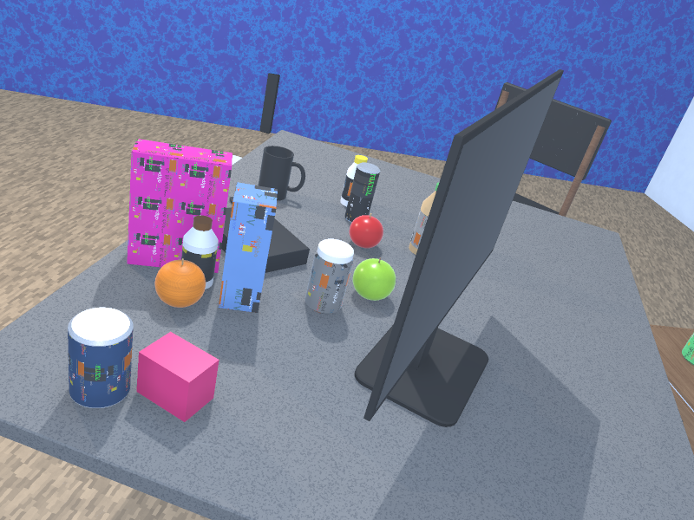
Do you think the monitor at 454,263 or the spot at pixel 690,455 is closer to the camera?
The monitor at 454,263 is closest.
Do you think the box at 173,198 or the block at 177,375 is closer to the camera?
The block is closest.
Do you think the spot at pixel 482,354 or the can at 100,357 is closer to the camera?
The can at 100,357 is closest.
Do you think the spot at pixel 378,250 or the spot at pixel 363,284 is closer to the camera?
The spot at pixel 363,284 is closest.
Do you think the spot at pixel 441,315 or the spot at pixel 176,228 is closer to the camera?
The spot at pixel 441,315 is closest.
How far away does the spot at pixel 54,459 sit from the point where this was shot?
It's roughly 144.6 cm from the lens.
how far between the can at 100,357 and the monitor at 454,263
roughly 44.8 cm
